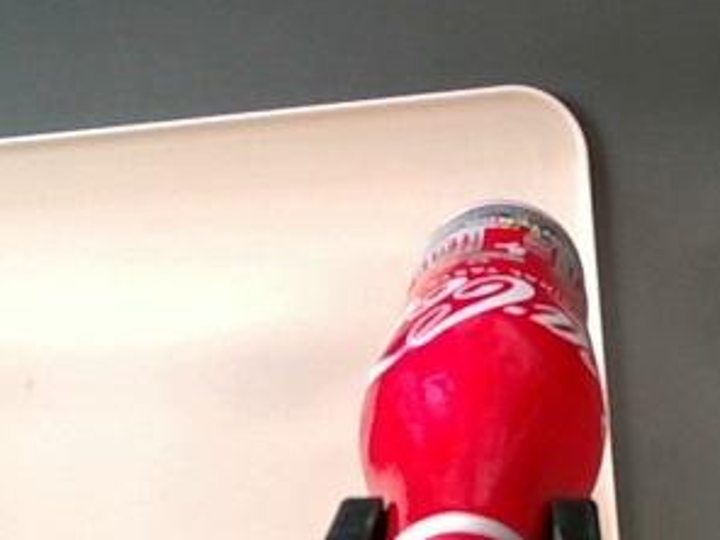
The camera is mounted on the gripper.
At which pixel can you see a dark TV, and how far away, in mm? I'd need a view that shows the dark TV, and this one doesn't.
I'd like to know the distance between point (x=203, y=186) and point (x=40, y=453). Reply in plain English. approx 168 mm
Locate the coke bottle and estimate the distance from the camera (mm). (x=480, y=446), 149 mm
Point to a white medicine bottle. I can't tell, because I don't see any white medicine bottle.
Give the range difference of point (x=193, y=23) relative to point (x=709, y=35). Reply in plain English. 76 mm more distance.
